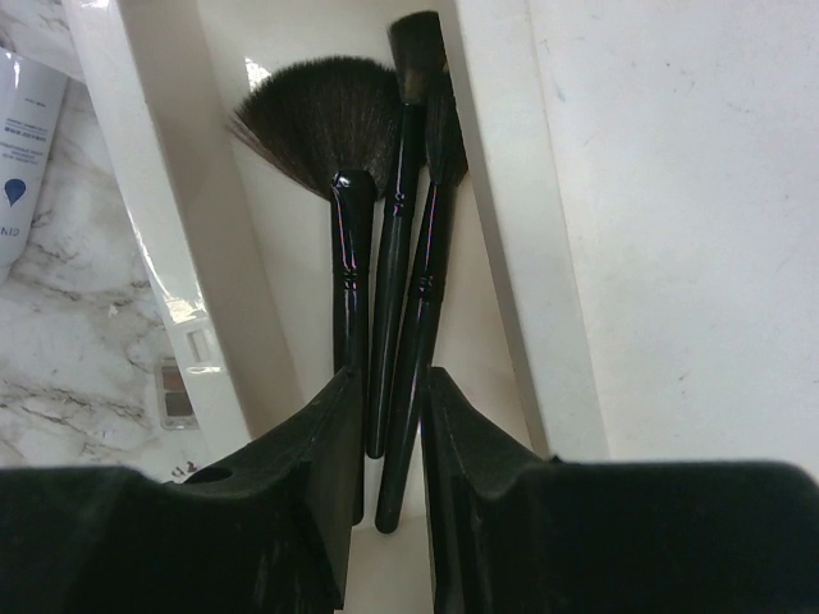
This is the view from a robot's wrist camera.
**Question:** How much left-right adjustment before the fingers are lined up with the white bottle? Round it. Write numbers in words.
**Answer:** left: nine inches

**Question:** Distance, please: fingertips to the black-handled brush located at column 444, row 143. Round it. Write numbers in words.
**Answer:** three inches

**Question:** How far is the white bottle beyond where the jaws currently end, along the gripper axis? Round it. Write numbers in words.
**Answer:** eight inches

